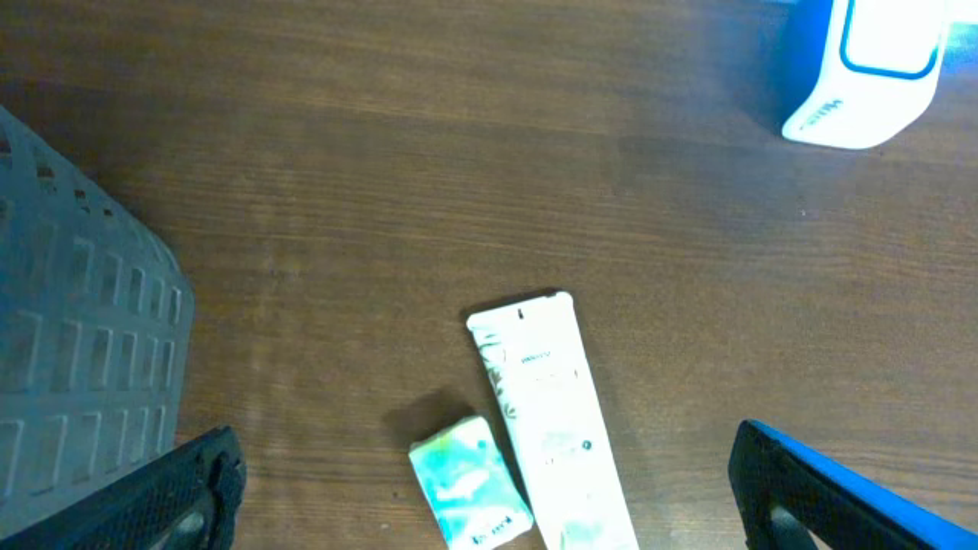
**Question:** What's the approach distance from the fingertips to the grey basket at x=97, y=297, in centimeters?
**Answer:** 11.7

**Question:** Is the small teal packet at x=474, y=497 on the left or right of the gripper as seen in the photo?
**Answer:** left

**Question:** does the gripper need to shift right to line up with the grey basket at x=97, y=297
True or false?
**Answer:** false

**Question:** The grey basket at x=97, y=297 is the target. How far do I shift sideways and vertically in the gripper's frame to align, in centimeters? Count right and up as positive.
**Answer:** -17.2, -3.0

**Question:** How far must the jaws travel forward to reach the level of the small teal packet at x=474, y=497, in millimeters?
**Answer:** 141

